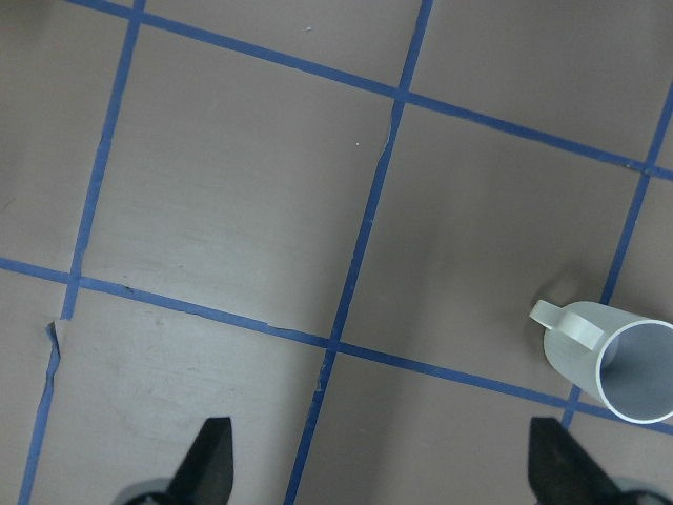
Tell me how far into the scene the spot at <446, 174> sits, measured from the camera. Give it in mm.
approx. 447mm

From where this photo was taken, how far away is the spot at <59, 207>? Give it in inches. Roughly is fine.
approx. 17in

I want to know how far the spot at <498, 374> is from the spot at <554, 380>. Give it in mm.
approx. 56mm

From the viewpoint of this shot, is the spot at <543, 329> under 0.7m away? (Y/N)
Y

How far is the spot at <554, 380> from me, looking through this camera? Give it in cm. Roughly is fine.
approx. 47cm

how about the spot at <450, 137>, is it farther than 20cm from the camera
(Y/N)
Y

